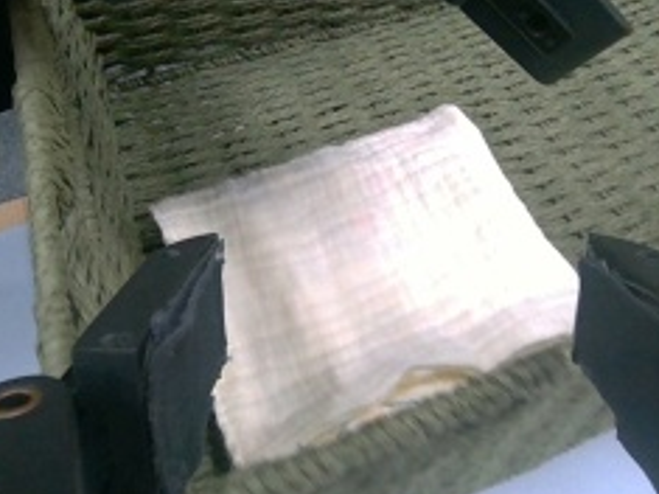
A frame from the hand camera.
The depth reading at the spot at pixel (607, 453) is 0.22 m.
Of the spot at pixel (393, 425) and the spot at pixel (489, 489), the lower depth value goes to the spot at pixel (393, 425).
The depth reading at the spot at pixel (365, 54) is 0.34 m.
